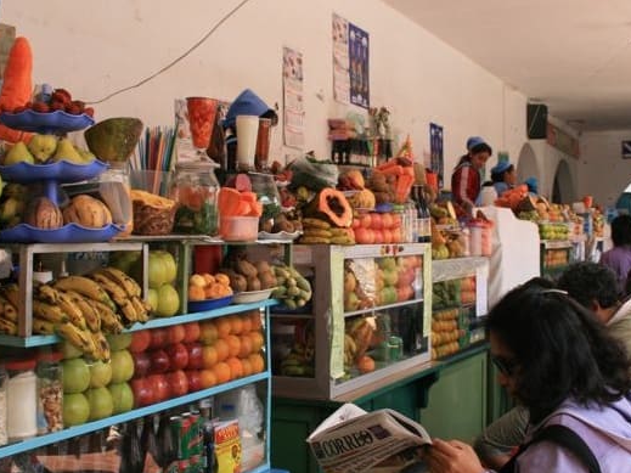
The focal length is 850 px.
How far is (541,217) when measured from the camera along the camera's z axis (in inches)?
281

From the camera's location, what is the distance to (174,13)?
4415 mm

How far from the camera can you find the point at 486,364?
5.39 m

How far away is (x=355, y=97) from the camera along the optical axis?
253 inches

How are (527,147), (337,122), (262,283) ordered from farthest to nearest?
1. (527,147)
2. (337,122)
3. (262,283)

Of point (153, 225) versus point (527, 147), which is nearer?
point (153, 225)

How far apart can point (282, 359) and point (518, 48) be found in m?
6.52

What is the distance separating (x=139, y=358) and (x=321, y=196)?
1419 millimetres

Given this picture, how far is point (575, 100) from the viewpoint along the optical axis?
13.0 m

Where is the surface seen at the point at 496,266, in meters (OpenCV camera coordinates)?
(1.24, 0.21, 5.81)

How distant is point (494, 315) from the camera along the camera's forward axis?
1.98 metres

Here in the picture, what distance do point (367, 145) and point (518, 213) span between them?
6.33 feet

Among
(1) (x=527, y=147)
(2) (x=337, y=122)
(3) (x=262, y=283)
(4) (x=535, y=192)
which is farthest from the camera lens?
(1) (x=527, y=147)

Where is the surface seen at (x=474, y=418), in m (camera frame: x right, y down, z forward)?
(0.97, 1.12, 5.16)

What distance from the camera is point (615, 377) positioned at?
1917 mm

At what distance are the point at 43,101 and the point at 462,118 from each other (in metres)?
7.57

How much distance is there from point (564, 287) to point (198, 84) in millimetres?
2297

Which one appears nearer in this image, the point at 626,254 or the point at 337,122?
the point at 337,122

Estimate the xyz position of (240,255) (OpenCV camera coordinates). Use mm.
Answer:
(-261, 68, 2949)

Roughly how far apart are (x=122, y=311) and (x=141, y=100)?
7.34 ft

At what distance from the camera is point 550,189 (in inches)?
566

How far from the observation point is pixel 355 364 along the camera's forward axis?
151 inches
